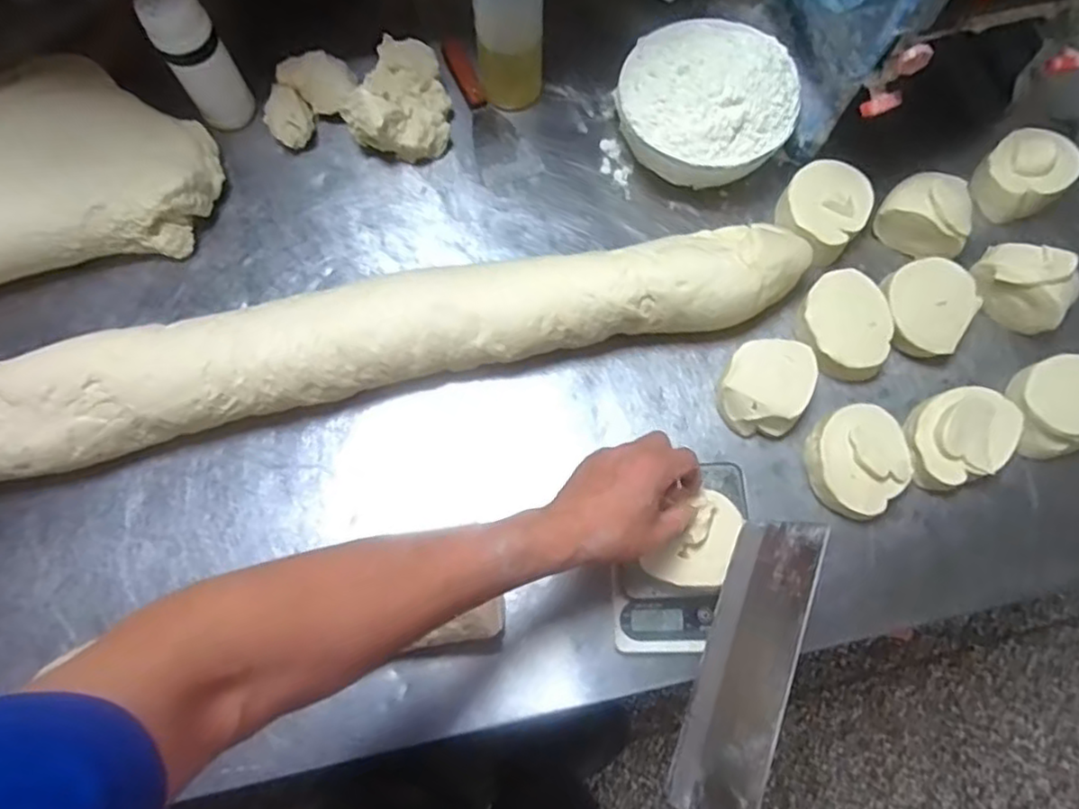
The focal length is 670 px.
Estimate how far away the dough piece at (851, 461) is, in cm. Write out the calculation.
Opposite edges: (859, 403), (859, 520)
Real span ~ 11.4 cm
Span in pixels = 520 - 403 = 117 px
Depth = focal length * real span / span in pixels = 670 * 11.4 / 117 = 65.3 cm
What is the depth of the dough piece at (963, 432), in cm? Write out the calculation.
Opposite edges: (903, 427), (1023, 427)
Real span ~ 11.9 cm
Span in pixels = 1023 - 903 = 120 px
Depth = focal length * real span / span in pixels = 670 * 11.9 / 120 = 66.4 cm
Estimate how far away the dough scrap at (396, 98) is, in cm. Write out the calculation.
Opposite edges: (410, 37), (410, 163)
Real span ~ 14.4 cm
Span in pixels = 163 - 37 = 126 px
Depth = focal length * real span / span in pixels = 670 * 14.4 / 126 = 76.6 cm
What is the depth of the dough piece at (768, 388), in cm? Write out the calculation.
Opposite edges: (718, 387), (815, 387)
Real span ~ 9.8 cm
Span in pixels = 815 - 718 = 97 px
Depth = focal length * real span / span in pixels = 670 * 9.8 / 97 = 67.7 cm
